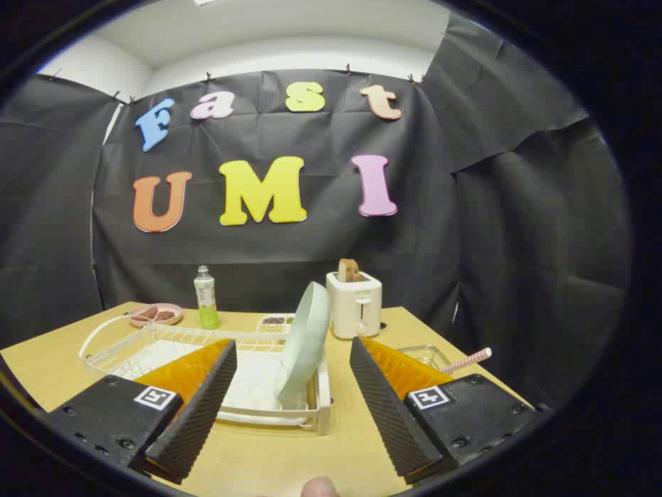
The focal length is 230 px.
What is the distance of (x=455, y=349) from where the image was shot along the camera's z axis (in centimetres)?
40.5

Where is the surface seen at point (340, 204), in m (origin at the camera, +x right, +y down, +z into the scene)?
(0.039, -0.198, 0.881)

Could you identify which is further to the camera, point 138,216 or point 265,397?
point 138,216

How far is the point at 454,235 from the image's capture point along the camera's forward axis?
0.94 metres

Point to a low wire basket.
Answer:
(421, 355)

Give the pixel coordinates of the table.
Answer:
(276,460)

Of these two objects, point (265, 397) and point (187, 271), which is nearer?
point (265, 397)

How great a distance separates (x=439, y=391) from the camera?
67mm

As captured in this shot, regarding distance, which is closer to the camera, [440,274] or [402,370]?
[402,370]

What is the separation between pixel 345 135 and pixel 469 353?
1.22 metres

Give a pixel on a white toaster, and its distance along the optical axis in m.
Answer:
[355,304], 0.526 m

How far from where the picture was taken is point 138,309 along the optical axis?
547mm

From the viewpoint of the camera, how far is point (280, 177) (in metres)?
0.85

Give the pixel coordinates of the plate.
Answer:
[302,344]

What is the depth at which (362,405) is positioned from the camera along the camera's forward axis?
10.41 inches

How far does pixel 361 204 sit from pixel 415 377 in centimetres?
85.5

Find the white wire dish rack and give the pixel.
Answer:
[148, 346]

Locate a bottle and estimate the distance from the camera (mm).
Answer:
(205, 298), 542 mm

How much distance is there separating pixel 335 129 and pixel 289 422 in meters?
1.10

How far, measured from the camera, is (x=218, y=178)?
0.80 meters

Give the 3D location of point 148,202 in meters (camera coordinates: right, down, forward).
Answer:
(-0.761, -0.235, 0.722)

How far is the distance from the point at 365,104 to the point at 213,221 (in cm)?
96.0

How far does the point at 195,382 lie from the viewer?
74 millimetres
